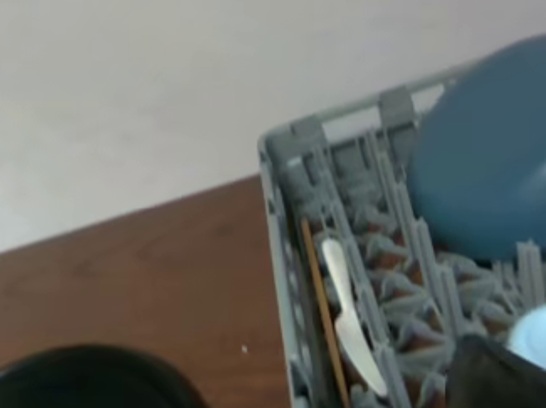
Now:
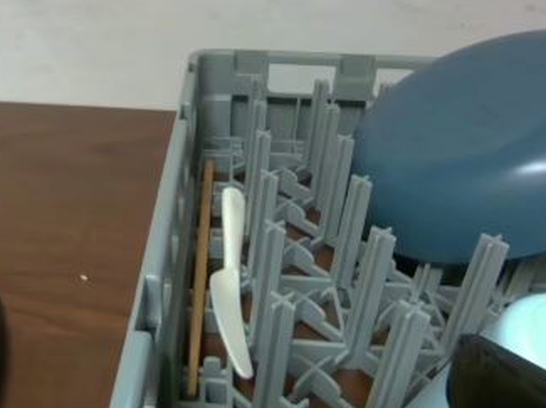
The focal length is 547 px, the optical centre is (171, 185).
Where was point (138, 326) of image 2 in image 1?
[296, 393]
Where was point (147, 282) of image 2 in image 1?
[291, 361]
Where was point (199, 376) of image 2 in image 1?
[350, 403]
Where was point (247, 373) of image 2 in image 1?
[383, 391]
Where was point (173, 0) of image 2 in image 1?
[227, 94]
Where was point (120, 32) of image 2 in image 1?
[195, 133]
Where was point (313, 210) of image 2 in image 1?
[399, 234]
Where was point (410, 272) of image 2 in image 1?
[489, 267]
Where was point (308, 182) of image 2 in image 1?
[386, 209]
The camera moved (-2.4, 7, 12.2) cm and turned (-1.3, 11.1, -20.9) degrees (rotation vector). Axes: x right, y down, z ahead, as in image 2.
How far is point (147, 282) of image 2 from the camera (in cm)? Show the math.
Same point in image 1: (291, 361)
Lens distortion: small
Corrected for the turn = (291, 361) rotated by (1.3, -11.1, 20.9) degrees = (118, 357)
Parallax in y = 357 - 282 = 75 px
Pixels from centre = 357 - 185 = 172 px
Depth = (focal length * move down - pixels from centre * move ahead) / parallax = (547 * 7 - 172 * 12.2) / 75 = (3829 - 2098.4) / 75 = 1730.6 / 75 = 23.1 cm
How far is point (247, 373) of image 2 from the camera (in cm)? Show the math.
Same point in image 1: (383, 391)
Lens distortion: small
Corrected for the turn = (383, 391) rotated by (1.3, -11.1, 20.9) degrees = (190, 410)
Parallax in x = 190 - 247 = -57 px
Pixels from centre = 190 - 171 = 19 px
Depth = (focal length * move right - pixels from centre * move ahead) / parallax = (547 * (-2.4) - 19 * 12.2) / (-57) = (-1312.8 - 231.8) / (-57) = -1544.6 / (-57) = 27.1 cm
